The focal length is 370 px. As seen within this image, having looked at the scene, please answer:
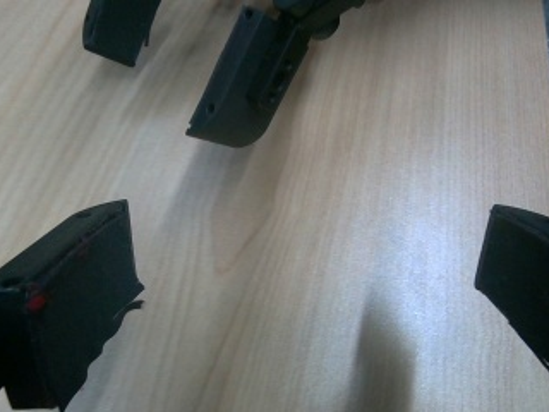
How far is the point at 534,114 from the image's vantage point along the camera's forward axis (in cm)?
17.0

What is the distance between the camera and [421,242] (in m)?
0.141

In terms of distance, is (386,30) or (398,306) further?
(386,30)

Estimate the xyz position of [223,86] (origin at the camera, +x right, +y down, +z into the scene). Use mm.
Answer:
(-14, -34, 105)

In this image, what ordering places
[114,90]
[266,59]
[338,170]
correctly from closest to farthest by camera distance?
1. [266,59]
2. [338,170]
3. [114,90]

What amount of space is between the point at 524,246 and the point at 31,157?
0.589 ft

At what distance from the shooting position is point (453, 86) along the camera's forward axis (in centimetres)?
17.8

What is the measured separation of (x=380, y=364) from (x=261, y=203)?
0.235 feet

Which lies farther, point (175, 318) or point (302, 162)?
point (302, 162)

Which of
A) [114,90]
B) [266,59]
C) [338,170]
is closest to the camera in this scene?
[266,59]

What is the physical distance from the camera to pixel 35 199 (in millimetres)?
150

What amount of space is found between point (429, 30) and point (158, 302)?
188 millimetres

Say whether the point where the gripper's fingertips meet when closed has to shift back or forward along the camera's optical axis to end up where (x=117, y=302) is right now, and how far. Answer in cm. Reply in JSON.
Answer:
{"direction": "back", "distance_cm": 4.1}

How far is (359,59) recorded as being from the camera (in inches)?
7.33

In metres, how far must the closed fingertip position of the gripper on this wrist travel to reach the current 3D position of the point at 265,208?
0.037

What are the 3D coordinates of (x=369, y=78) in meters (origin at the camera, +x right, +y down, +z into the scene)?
(0.046, -0.062, 0.180)

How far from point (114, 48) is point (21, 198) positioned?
0.074 m

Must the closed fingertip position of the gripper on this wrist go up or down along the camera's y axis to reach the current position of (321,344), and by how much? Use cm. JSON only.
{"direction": "down", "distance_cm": 3.9}

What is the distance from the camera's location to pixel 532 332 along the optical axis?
7.7 centimetres

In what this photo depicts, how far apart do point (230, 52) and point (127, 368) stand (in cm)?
10.4

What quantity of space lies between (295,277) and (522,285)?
7.2 centimetres

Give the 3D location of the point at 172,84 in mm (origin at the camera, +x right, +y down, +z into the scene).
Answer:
(-49, -58, 178)

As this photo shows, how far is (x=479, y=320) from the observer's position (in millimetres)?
128

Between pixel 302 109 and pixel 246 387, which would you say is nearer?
pixel 246 387

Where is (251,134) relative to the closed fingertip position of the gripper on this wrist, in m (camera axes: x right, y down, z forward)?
(-0.016, -0.030, 0.005)

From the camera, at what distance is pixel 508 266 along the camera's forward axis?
0.272ft

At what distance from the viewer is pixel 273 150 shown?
16.0 centimetres
